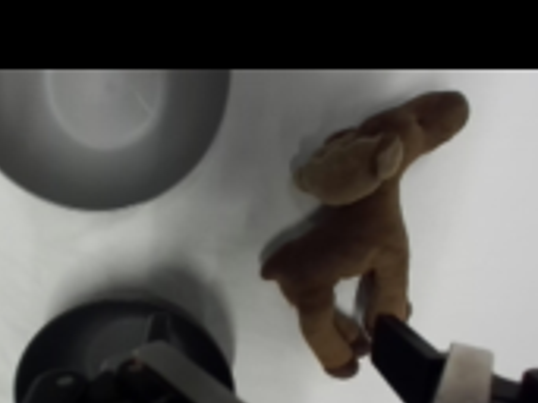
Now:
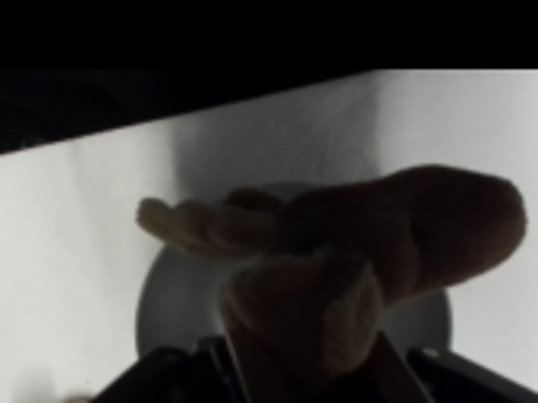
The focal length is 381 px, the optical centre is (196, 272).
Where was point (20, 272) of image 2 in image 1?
out of view
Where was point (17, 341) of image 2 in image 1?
out of view
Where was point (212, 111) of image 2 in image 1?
out of view
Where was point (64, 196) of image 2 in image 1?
out of view
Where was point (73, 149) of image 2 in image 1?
out of view
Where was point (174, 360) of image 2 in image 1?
on the gripper
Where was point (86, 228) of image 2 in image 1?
out of view
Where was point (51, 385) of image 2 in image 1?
out of view
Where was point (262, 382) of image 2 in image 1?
on the gripper
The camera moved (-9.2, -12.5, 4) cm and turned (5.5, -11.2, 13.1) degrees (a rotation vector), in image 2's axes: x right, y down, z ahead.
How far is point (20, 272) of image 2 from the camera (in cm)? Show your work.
Match in image 1: out of view, so can't triangulate
Estimated depth ≈ 29.3 cm
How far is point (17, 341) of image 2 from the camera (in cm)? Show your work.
Match in image 1: out of view, so can't triangulate
Estimated depth ≈ 30.5 cm
